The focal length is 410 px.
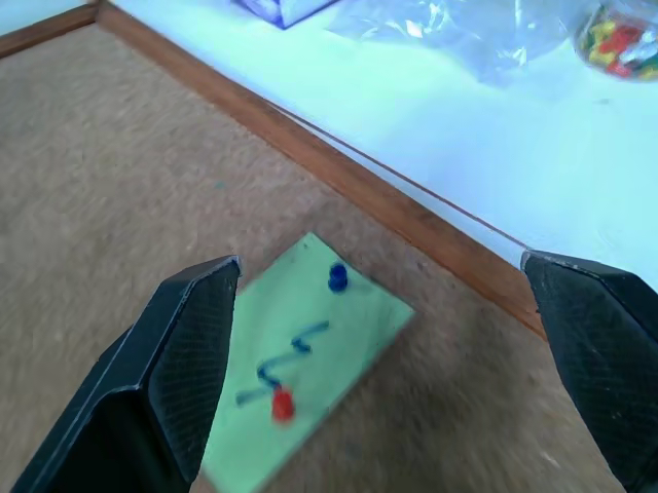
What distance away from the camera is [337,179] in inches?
7.13

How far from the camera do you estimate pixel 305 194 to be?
178 mm

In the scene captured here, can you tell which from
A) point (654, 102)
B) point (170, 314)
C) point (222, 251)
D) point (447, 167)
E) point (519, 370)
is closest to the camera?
point (170, 314)

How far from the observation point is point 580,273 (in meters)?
0.079

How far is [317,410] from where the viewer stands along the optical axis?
0.128 m

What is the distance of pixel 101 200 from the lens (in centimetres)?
17.3

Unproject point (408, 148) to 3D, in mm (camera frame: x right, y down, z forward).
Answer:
(46, -53, 217)

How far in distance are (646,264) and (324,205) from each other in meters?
0.148

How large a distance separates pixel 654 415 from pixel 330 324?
9.6 cm

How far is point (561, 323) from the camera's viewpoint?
86 millimetres

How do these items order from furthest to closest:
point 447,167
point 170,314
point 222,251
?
point 447,167
point 222,251
point 170,314

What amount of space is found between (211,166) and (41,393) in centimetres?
10.9

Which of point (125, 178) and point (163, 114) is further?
point (163, 114)

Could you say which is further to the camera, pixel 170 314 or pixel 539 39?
pixel 539 39

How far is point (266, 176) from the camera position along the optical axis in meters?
0.184

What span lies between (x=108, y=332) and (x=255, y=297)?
5.2cm

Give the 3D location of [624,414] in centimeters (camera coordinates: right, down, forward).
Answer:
(5.1, 2.9, 6.8)

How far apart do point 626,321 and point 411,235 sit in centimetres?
10.1

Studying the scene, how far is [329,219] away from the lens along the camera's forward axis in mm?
171

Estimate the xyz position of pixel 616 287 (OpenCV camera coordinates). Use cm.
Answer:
(5.3, 0.7, 7.2)

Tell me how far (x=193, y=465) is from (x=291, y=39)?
0.894ft

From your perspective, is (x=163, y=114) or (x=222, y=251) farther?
(x=163, y=114)

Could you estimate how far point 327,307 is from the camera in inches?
5.82
